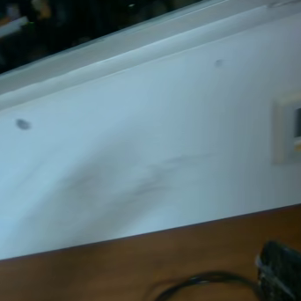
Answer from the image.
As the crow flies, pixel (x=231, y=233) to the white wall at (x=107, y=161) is twenty-eight centimetres.
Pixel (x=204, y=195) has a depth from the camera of fifty-three centimetres.
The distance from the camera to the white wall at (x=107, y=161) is forty-five centimetres.
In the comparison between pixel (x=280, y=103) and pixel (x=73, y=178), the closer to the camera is pixel (x=280, y=103).
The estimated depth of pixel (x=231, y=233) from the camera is fifty-five centimetres.
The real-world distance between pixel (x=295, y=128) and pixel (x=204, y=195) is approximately nineteen centimetres.
